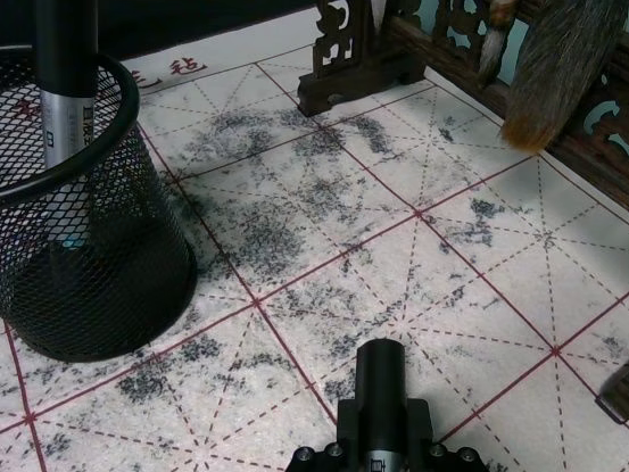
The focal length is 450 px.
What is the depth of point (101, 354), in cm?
19.3
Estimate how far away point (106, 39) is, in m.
0.36
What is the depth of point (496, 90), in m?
0.23
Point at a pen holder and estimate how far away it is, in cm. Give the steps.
Pixel: (89, 299)
Opposite edges: (98, 67), (98, 359)
Apparent size = 359 - 67 = 292 px
Actual size ≈ 11.8 cm
Distance from the camera = focal length × actual size / apparent size = 450 × 11.8 / 292 = 18.2 cm
